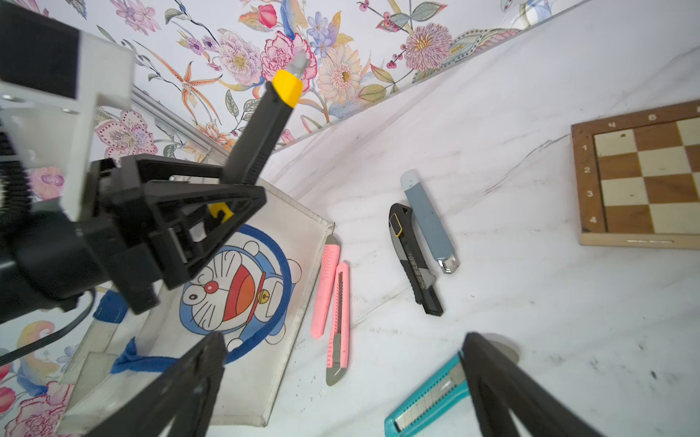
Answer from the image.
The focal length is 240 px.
hand lateral shift for the blue handle near 287,283:
Left 3 inches.
up-down alignment to the black-and-yellow art knife near 261,128, tool frame:
Up 2 inches.
fingertip plane to the pink knives near 339,302:
9 inches.
L/R of the black-and-yellow art knife near 261,128 w.r.t. gripper:
Left.
